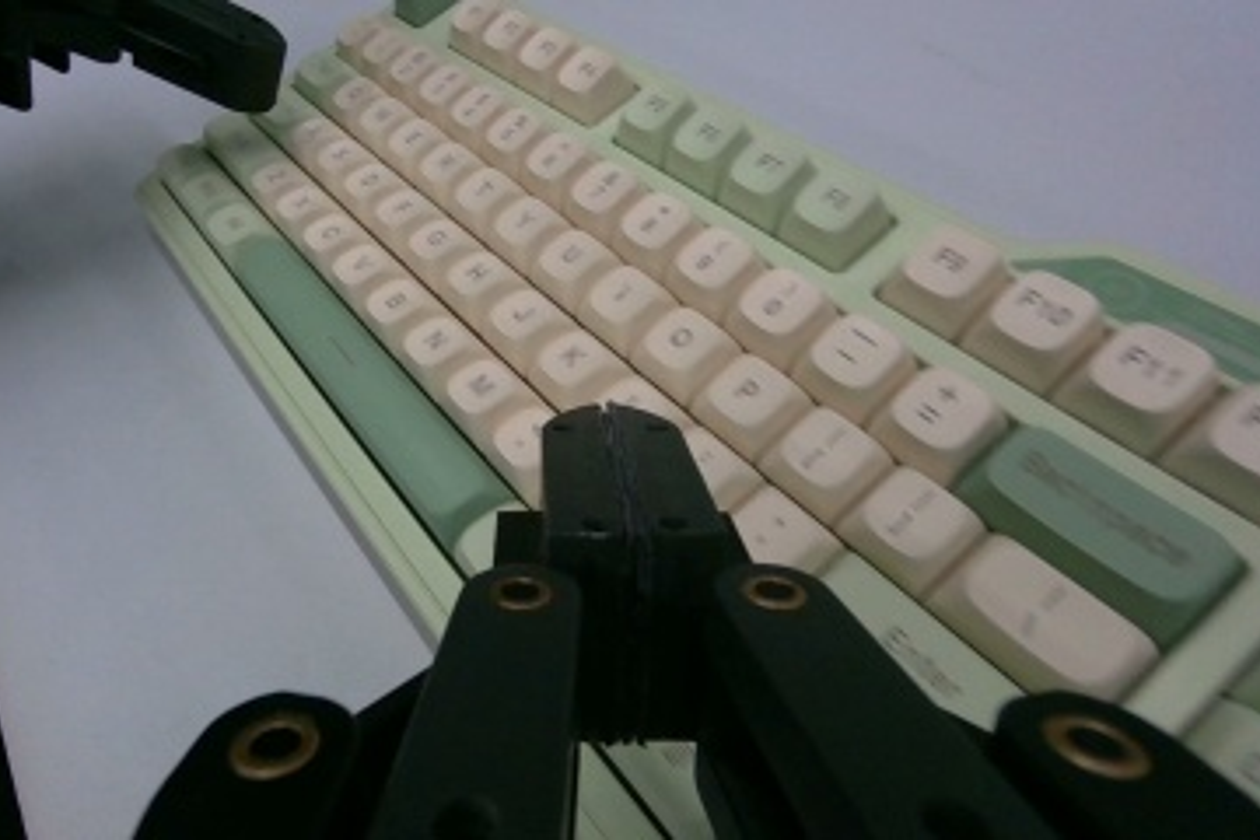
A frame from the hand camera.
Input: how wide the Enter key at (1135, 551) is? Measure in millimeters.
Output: 17 mm
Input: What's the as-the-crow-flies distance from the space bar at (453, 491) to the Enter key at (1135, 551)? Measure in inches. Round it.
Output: 5 in
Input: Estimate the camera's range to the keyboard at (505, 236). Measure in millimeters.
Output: 192 mm
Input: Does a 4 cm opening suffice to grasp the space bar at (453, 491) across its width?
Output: yes
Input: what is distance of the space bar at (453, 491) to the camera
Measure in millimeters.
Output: 155 mm
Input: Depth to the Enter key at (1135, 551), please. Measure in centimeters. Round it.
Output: 11 cm
